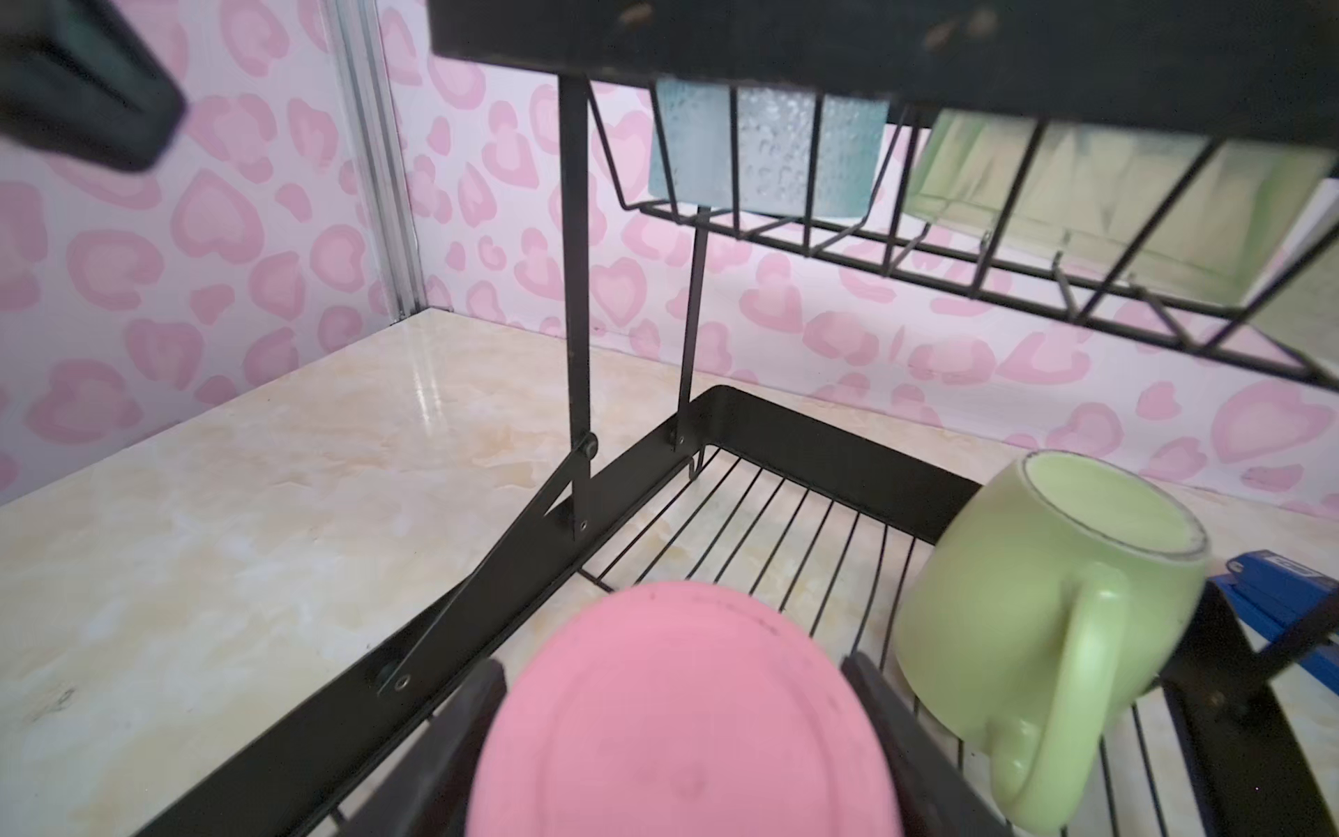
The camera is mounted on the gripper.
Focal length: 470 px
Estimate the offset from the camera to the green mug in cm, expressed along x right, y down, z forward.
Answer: [13.4, 5.9, 16.4]
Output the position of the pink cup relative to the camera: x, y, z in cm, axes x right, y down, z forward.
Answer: [0.2, 4.0, 6.6]
